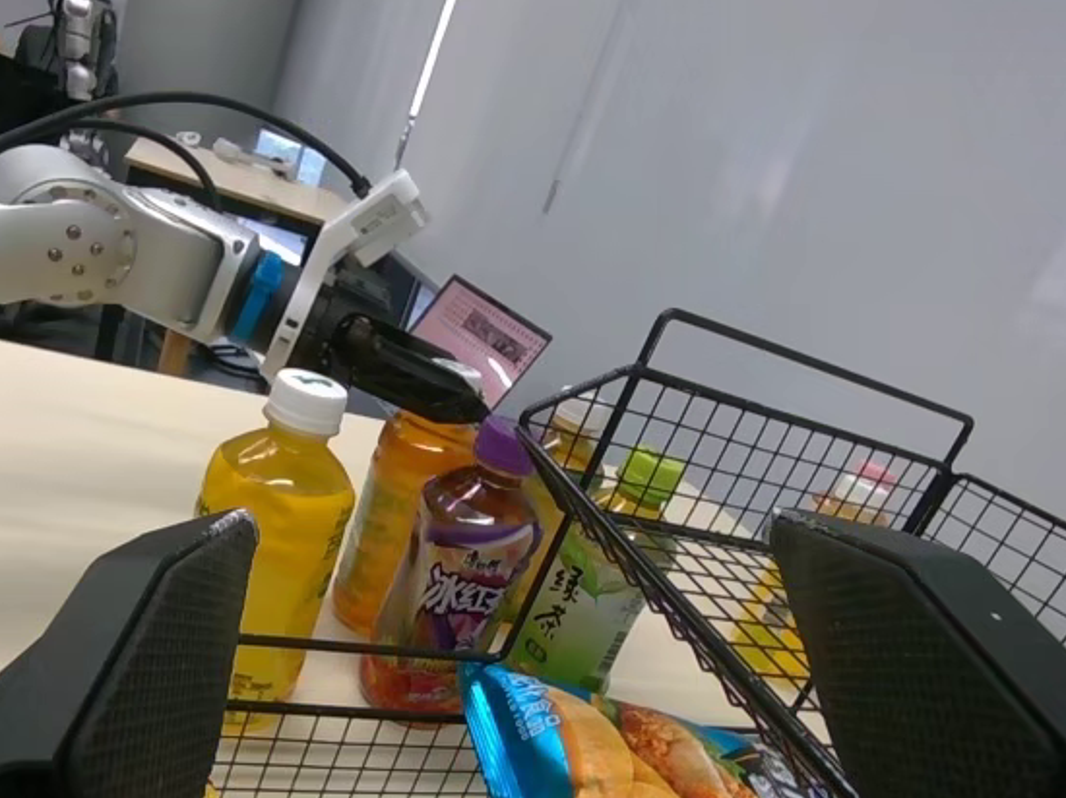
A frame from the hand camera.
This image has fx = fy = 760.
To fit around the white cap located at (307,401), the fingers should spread 2.8 centimetres.
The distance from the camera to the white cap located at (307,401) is 28.9 centimetres.
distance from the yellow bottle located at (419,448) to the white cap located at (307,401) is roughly 8.8 centimetres
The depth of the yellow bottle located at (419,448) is 36.7 centimetres.
